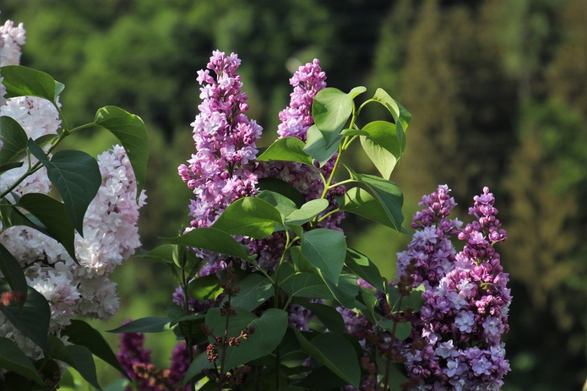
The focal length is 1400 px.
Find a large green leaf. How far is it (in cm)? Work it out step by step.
Position in the image: (71, 180)
Edges: (32, 140), (83, 235)
Apparent size = sqrt((83 - 32)^2 + (235 - 140)^2) = 108 px
True size ≈ 9.0 cm
Depth = focal length * true size / apparent size = 1400 * 9.0 / 108 = 116.7 cm
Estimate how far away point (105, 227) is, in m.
1.289
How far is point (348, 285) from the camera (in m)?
1.180
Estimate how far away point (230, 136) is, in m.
1.243
